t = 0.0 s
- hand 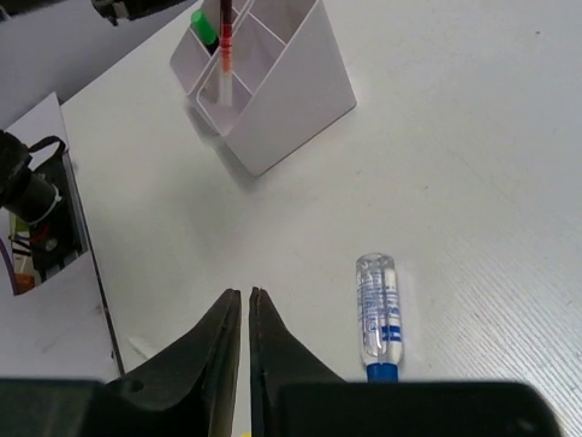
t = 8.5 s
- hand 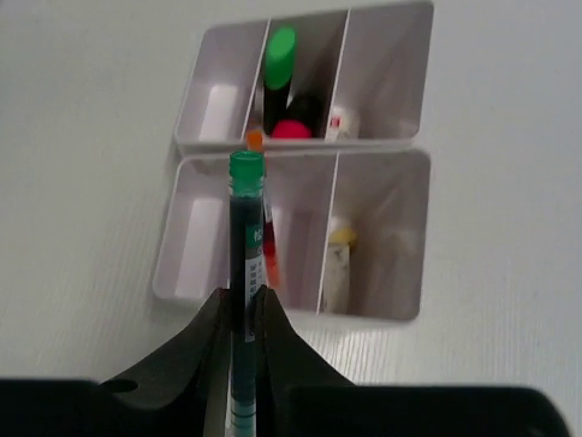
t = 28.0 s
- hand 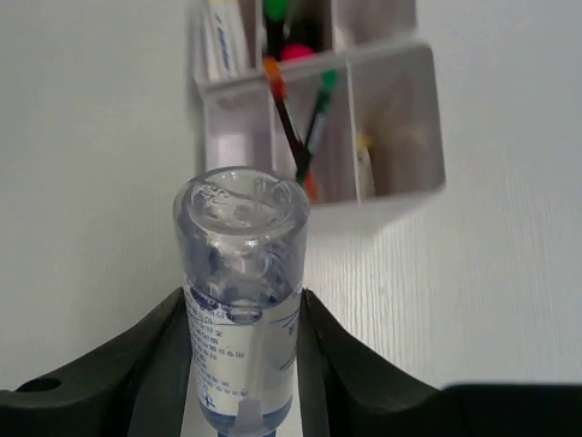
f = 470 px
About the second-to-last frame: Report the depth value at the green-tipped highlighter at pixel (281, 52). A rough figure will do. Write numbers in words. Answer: thirty centimetres
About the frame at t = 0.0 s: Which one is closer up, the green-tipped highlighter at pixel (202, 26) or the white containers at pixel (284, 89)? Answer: the white containers
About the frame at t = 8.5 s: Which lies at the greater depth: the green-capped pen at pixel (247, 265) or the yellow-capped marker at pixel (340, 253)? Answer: the yellow-capped marker
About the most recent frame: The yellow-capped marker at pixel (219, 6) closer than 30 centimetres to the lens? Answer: no
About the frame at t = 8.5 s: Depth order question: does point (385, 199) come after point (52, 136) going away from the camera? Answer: no
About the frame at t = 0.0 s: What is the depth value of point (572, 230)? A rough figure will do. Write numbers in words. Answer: thirty-seven centimetres
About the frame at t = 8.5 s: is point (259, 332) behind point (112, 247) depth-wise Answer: no
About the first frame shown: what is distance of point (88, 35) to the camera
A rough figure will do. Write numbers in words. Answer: eighty-two centimetres
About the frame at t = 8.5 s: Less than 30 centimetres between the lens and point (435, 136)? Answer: no
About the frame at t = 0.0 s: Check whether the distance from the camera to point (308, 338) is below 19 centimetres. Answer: no
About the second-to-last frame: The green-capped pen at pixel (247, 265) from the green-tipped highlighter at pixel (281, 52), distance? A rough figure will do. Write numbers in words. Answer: twenty centimetres
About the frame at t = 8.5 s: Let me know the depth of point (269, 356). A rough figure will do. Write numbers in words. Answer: nine centimetres
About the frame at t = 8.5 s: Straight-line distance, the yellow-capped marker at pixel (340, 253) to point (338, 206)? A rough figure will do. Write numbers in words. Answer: four centimetres
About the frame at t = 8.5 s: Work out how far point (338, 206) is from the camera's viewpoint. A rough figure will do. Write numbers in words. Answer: thirty-five centimetres
